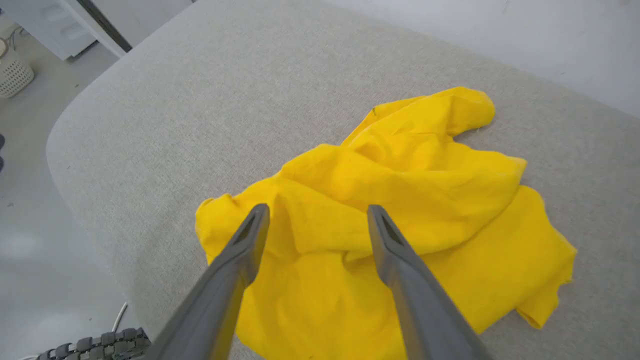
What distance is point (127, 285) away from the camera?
25.6 cm

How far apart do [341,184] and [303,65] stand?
8.60 inches

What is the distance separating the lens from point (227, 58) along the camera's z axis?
355 millimetres

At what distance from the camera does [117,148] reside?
0.320 meters

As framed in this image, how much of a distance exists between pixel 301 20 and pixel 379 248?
40.6 centimetres

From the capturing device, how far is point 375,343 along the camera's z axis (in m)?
0.142

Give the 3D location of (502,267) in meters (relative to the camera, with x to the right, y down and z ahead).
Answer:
(0.122, 0.058, 0.160)

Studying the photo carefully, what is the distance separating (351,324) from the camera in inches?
5.61

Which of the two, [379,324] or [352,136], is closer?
[379,324]

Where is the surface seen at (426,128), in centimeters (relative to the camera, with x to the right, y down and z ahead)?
(9.3, -4.4, 21.1)

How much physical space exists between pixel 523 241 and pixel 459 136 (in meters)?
0.114

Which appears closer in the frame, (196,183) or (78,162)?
(196,183)

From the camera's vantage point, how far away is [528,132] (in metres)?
0.238

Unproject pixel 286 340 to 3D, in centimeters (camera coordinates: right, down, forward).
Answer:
(-1.9, 9.5, 14.4)

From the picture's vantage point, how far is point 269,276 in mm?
151

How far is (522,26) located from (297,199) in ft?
1.456

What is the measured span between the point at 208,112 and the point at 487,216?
30.6 cm

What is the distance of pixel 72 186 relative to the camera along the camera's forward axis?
0.327 meters

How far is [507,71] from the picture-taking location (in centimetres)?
28.6

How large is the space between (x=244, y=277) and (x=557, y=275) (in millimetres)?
207

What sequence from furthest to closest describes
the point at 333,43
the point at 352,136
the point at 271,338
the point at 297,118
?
the point at 333,43 > the point at 297,118 > the point at 352,136 > the point at 271,338

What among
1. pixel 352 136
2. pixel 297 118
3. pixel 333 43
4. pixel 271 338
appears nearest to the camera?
pixel 271 338

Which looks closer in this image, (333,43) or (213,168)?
(213,168)
